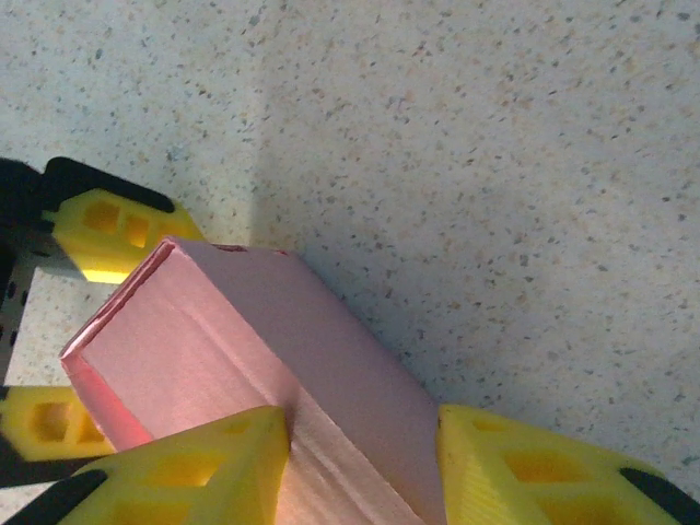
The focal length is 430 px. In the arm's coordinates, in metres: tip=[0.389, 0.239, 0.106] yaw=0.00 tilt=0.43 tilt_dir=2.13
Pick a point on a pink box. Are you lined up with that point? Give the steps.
Pink box: at (214, 333)
Spot straight below the gripper: (358, 425)
Error right in the image ≈ -0.032 m
Error up in the image ≈ 0.020 m
Image right, in the arm's axes = (cos(yaw), sin(yaw)) = (cos(0.00), sin(0.00)) = (1.000, 0.000)
Image up, in the arm's axes = (-sin(yaw), cos(yaw)) = (0.000, 1.000)
Move = error right × image right + error up × image up = -0.032 × (1.000, 0.000) + 0.020 × (0.000, 1.000) = (-0.032, 0.020) m
Goal = tip + move = (0.389, 0.239) + (-0.032, 0.020) = (0.357, 0.259) m
Length of the move = √((-0.032)² + 0.020²) = 0.038 m
Lined up (within 0.02 m)? 0.038 ≥ 0.02, so no
